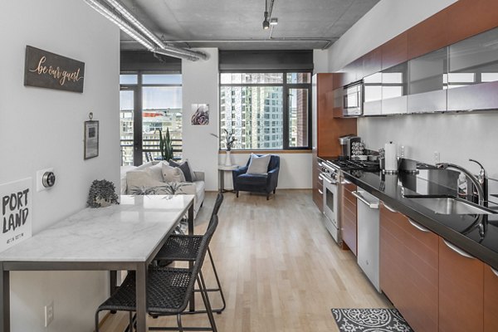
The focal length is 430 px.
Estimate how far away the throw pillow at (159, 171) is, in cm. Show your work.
Edge pixels: (161, 161), (161, 181)
Actual size ≈ 30.1 cm
Size in pixels = 181 − 161 = 20 px
Depth = focal length × actual size / size in pixels = 430 × 30.1 / 20 = 647.1 cm
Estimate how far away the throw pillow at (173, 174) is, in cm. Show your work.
Edge pixels: (162, 174), (183, 174)
Actual size ≈ 32.0 cm
Size in pixels = 183 − 162 = 21 px
Depth = focal length × actual size / size in pixels = 430 × 32.0 / 21 = 655.2 cm
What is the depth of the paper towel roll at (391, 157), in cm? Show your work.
Edge pixels: (390, 141), (391, 173)
Actual size ≈ 32.1 cm
Size in pixels = √((391 − 390)² + (173 − 141)²) = 32 px
Depth = focal length × actual size / size in pixels = 430 × 32.1 / 32 = 431.3 cm
